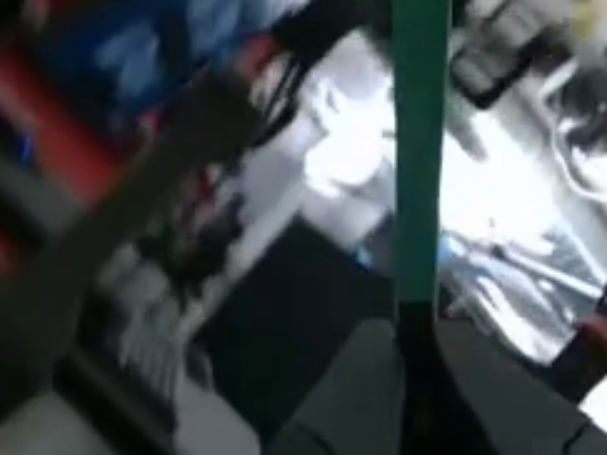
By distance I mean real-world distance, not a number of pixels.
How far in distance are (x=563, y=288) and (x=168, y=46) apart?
413.8 centimetres

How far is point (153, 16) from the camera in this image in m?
1.10

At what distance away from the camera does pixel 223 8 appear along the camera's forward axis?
124.1 cm

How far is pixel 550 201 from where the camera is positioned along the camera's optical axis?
4870 mm

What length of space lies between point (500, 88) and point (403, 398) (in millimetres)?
338

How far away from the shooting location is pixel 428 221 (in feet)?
0.29

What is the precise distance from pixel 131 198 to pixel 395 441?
503mm

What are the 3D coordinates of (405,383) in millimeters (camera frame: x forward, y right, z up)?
(85, 11, -16)

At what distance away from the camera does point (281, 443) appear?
6.9 cm

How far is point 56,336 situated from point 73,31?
0.57 metres

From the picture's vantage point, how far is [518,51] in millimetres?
386

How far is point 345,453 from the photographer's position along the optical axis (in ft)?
0.22

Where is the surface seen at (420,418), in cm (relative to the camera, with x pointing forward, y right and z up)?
(8.9, 1.3, -2.1)

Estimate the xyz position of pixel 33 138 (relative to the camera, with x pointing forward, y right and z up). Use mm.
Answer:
(1098, -360, 119)

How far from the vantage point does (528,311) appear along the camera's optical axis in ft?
16.39

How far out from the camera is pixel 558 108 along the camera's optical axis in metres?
4.36
